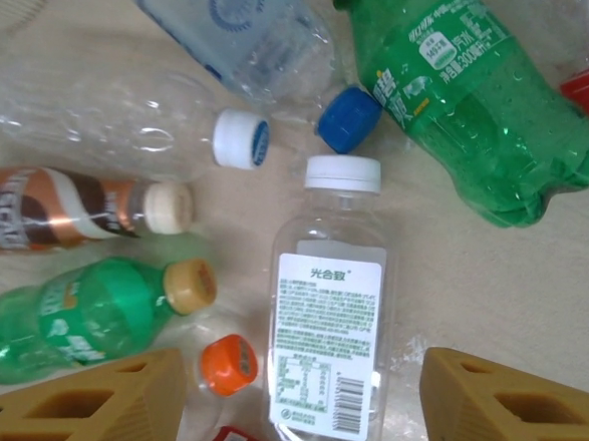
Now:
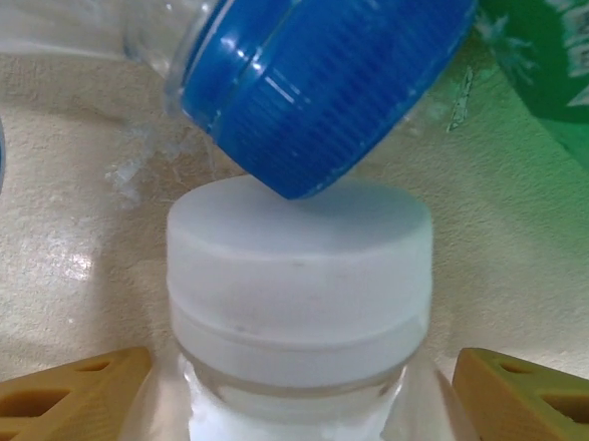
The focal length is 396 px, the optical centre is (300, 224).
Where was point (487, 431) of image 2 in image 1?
on the gripper
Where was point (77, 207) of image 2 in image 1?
[275, 177]
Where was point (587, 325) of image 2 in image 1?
[474, 238]
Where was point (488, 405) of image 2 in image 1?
on the gripper
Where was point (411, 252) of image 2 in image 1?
[377, 178]
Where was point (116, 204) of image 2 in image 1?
[288, 176]
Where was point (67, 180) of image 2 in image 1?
[274, 167]
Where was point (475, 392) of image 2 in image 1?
on the gripper
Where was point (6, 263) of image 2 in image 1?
[247, 196]
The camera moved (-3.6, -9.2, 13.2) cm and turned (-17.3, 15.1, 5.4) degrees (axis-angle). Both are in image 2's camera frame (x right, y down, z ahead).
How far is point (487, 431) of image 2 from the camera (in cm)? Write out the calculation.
In image 1: it moves with the camera, so can't triangulate
Estimated depth ≈ 7.8 cm
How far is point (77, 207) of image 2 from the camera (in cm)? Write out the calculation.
In image 1: (275, 177)
Lens distortion: small
Without the rotation = (275, 177) rotated by (17.3, -15.1, -5.4) degrees = (146, 48)
Disparity in y = 48 − 207 = -159 px
Pixels from centre = 48 − 224 = -176 px
Depth = (focal length × move down − pixels from centre × move ahead) ÷ disparity = (396 × (-9.2) − (-176) × 13.2) ÷ (-159) = (-3643.2 − (-2323.2)) ÷ (-159) = -1320 ÷ (-159) = 8.3 cm
